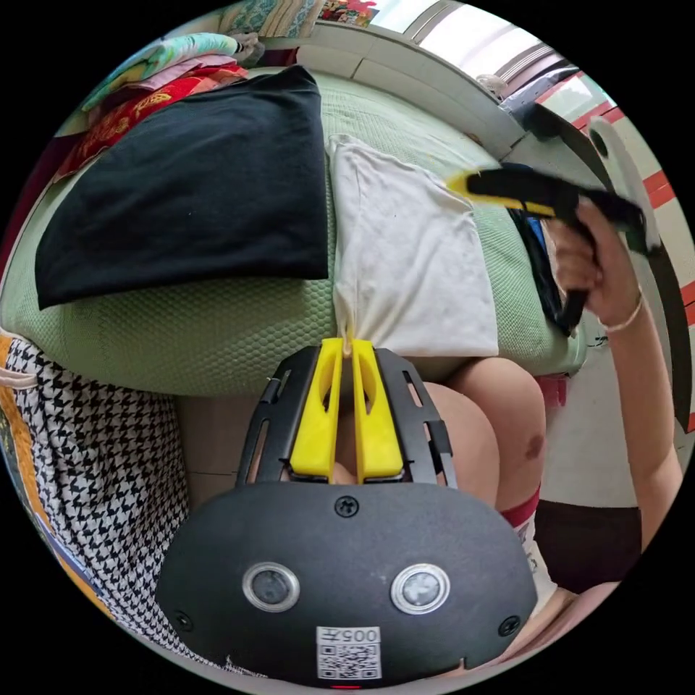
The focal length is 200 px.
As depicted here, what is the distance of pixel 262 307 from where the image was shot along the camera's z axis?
194mm

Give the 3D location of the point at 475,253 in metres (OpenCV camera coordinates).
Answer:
(0.238, -0.192, 0.320)

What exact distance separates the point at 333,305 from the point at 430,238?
205 mm

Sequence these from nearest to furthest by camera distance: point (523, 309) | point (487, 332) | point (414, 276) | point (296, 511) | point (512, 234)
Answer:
point (296, 511) → point (414, 276) → point (487, 332) → point (523, 309) → point (512, 234)

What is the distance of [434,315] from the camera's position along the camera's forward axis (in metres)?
0.264

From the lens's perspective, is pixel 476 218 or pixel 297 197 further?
pixel 476 218

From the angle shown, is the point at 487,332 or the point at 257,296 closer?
the point at 257,296

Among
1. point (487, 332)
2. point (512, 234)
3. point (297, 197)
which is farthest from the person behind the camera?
point (512, 234)

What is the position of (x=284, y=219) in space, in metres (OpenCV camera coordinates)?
(-0.063, -0.126, 0.163)

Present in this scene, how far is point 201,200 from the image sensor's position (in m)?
0.124

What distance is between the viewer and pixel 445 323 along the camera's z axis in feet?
0.883

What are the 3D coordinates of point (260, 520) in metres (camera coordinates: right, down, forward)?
(-0.025, 0.046, 0.041)

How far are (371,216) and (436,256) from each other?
0.119 m

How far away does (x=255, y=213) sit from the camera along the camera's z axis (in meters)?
0.151

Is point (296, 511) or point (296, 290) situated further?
point (296, 290)

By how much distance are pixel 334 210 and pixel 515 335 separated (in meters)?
0.410

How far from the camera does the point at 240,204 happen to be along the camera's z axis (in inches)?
5.63

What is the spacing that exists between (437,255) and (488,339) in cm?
16.1

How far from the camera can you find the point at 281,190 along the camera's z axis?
158 mm

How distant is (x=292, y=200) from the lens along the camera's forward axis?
0.164m

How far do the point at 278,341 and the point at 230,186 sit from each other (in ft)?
0.554

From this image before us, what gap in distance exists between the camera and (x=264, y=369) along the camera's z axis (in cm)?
21.0
